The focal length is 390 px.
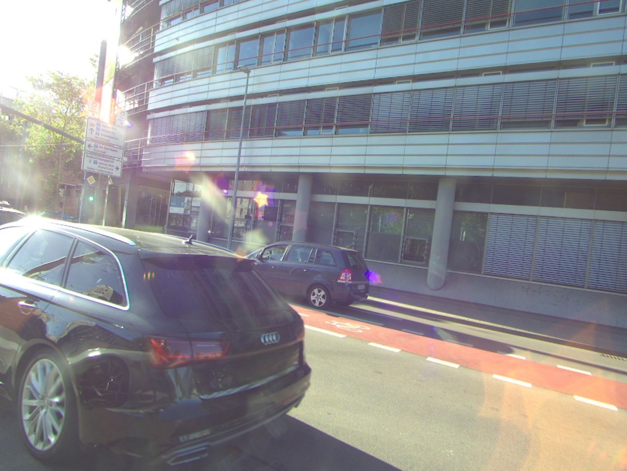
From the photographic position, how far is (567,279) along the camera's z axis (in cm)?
1295

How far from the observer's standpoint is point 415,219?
15566mm

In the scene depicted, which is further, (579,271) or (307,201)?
(307,201)

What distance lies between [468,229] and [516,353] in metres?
7.26

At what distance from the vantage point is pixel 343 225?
1696 cm

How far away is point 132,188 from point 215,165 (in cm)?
1083

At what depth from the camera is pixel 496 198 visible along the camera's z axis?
14.1 metres

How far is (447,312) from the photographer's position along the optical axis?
1191 cm

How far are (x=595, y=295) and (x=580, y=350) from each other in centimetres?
402

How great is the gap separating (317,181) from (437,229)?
231 inches

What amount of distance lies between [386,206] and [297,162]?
4.15 metres

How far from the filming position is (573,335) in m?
10.5

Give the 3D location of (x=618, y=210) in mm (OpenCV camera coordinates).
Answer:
(9598, -756, 12584)

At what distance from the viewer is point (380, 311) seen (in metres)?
11.2

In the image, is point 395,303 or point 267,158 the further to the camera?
point 267,158

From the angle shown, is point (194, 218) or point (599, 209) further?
point (194, 218)

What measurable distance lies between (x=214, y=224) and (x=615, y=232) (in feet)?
55.4

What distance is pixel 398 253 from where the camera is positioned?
15594mm

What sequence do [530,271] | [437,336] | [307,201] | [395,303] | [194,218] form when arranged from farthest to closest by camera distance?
1. [194,218]
2. [307,201]
3. [530,271]
4. [395,303]
5. [437,336]

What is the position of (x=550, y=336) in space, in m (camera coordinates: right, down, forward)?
(6.07, 2.50, 10.10)

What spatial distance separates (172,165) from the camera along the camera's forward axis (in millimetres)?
20855

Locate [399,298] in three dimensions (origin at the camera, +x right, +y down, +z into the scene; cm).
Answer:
(301, 212, 1363)

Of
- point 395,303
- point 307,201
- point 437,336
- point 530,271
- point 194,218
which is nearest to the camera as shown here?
point 437,336
